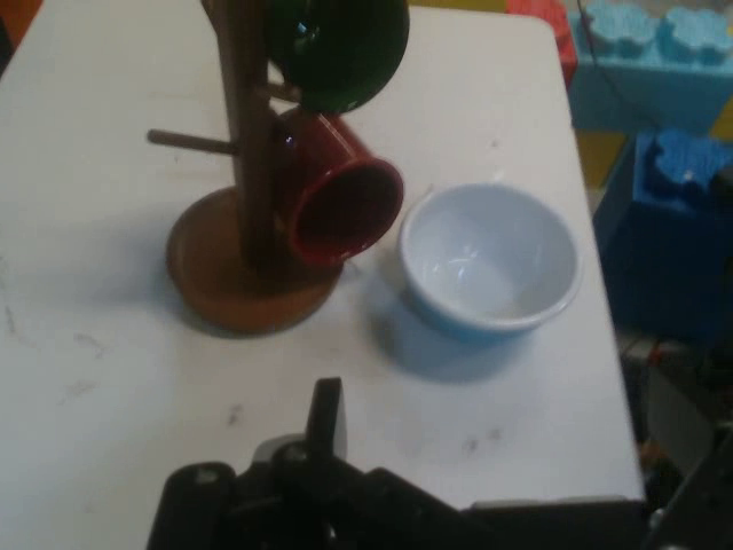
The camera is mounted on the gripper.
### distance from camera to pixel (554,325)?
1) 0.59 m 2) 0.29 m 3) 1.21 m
1

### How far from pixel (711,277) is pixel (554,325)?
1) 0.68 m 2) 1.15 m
1

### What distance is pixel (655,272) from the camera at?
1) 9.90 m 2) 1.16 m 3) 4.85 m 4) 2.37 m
2

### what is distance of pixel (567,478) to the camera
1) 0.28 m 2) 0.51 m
2

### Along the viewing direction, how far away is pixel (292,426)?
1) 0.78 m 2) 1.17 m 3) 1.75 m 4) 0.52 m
4

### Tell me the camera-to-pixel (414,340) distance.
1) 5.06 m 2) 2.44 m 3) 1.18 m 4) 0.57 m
4

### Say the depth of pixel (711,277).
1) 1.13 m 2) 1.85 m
1

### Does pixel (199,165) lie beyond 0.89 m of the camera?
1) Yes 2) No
2

